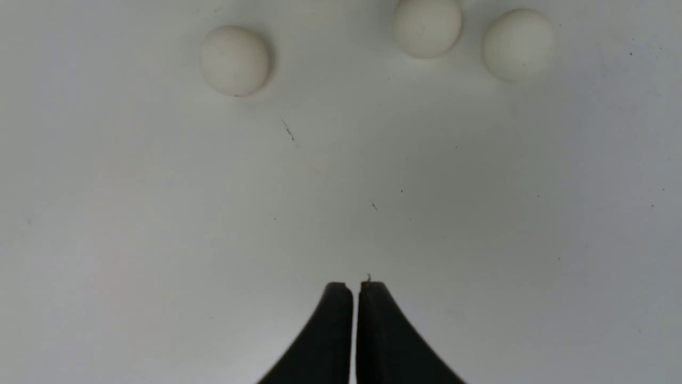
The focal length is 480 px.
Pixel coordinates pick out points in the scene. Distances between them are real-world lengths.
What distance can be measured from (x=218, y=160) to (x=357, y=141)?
86mm

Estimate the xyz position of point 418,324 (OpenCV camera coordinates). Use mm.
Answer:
(43, 72, 275)

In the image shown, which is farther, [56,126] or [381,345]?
[56,126]

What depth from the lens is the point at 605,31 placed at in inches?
11.74

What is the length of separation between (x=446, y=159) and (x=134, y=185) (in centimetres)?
19.1

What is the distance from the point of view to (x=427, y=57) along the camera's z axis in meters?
0.29

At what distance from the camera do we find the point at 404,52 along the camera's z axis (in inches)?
11.88

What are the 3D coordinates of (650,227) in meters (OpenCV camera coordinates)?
(0.176, 0.017, 0.277)

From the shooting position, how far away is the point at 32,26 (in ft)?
1.05

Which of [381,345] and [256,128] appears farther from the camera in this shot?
[256,128]

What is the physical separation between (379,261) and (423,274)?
26mm

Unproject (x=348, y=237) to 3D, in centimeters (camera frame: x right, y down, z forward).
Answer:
(0.3, 2.4, 28.5)

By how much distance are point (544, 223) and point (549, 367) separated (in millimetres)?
80

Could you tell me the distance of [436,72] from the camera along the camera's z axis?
300mm

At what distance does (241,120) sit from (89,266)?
12.7 cm

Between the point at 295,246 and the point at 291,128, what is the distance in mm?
74

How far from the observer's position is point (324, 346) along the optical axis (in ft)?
0.28

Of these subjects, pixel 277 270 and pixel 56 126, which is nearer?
pixel 277 270

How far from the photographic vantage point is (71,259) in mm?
292

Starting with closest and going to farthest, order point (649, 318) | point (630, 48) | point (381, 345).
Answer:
point (381, 345) → point (649, 318) → point (630, 48)

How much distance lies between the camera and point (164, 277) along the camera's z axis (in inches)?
11.30

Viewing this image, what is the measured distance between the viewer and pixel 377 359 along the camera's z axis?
0.08 metres

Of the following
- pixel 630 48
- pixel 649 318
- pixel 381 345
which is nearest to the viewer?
pixel 381 345
